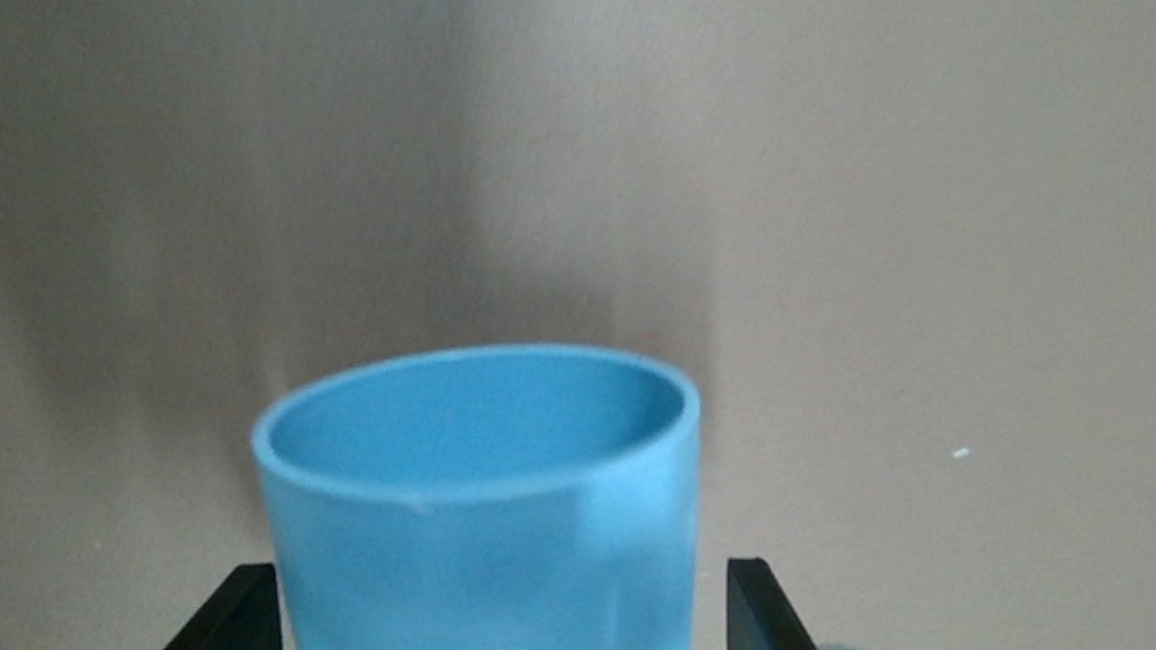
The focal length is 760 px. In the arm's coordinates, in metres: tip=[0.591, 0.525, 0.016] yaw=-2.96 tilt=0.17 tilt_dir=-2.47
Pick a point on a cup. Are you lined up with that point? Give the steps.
Cup: pixel (482, 511)
Spot straight below the gripper: (505, 576)
Offset right in the picture ≈ -0.008 m
Offset up in the picture ≈ 0.030 m
Picture right, in the arm's axes = (cos(yaw), sin(yaw)) = (cos(-2.96), sin(-2.96)) = (-0.984, -0.181)
Picture up, in the arm's axes = (-sin(yaw), cos(yaw)) = (0.181, -0.984)
Move = offset right × picture right + offset up × picture up = -0.008 × (-0.984, -0.181) + 0.030 × (0.181, -0.984) = (0.013, -0.028) m
Target = tip + move = (0.591, 0.525) + (0.013, -0.028) = (0.604, 0.497) m
Distance to move = √(0.013² + (-0.028)²) = 0.031 m
Lined up (within 0.02 m)? 0.031 ≥ 0.02, so no
